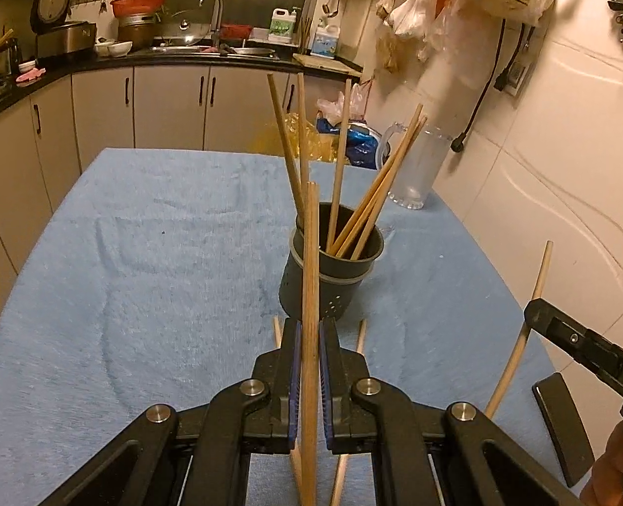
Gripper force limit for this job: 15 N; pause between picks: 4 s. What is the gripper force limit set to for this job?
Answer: The gripper force limit is 15 N.
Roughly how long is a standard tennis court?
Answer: About 24 metres.
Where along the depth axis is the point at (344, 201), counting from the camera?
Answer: It's 50.4 cm away.
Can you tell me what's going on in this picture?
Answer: A black gripper holds a wooden stick in front of a dark cup of similar sticks on a blue-covered table, with a kitchen counter behind.
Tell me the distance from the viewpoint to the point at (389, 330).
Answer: Looks like 32.4 cm.
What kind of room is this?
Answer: A kitchen.
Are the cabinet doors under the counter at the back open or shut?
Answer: They are shut.
